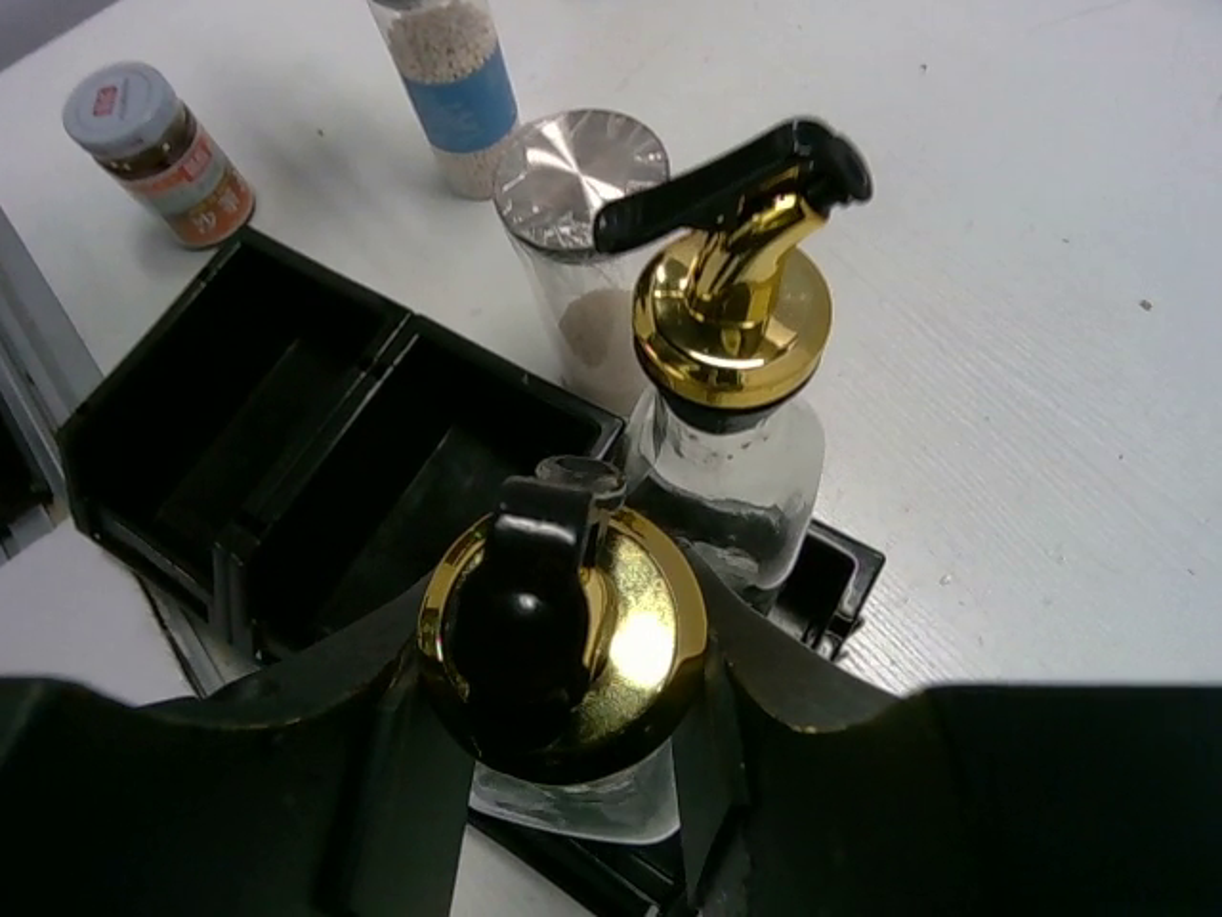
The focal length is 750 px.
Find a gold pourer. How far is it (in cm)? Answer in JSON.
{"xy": [732, 306], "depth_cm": 12.5}
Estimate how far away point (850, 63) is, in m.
0.487
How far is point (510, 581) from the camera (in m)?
0.088
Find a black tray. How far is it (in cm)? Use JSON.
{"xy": [270, 339], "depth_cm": 43.3}
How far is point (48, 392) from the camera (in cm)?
46.6
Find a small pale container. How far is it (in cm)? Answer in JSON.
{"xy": [569, 161], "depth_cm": 28.6}
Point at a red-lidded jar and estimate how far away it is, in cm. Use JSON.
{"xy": [125, 113], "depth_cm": 41.1}
